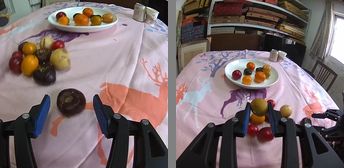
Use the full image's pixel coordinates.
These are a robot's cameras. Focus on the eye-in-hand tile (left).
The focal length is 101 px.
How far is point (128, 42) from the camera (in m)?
0.245
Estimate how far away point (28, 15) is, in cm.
50.8
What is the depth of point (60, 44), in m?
0.223
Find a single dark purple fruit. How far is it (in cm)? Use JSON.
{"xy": [71, 103], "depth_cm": 12.5}
